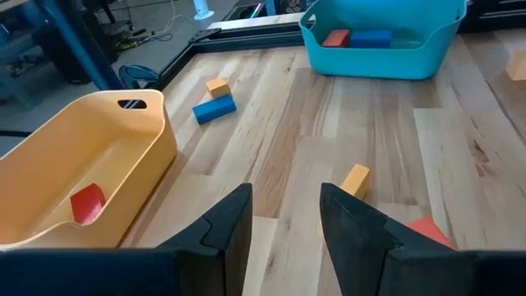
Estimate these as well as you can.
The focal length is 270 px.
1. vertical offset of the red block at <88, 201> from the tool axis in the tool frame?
9.9 centimetres down.
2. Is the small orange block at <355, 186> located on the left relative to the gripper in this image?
No.
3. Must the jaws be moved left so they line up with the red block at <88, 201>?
Yes.
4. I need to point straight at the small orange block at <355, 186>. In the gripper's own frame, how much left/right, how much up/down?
6.7 centimetres right, then 5.1 centimetres down.
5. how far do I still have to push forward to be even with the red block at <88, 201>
~16.0 centimetres.
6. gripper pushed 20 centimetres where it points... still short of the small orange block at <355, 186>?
No.
